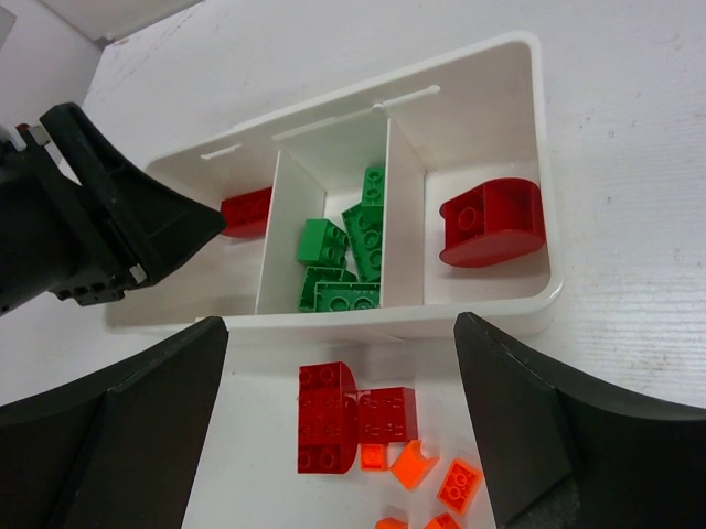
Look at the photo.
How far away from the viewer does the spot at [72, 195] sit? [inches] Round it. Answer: 8
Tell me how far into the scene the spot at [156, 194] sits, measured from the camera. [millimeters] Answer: 242
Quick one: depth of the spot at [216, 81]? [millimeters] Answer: 512
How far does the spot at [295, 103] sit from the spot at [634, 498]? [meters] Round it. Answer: 0.43
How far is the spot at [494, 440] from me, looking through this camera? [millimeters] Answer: 109
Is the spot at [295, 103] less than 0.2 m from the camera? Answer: no
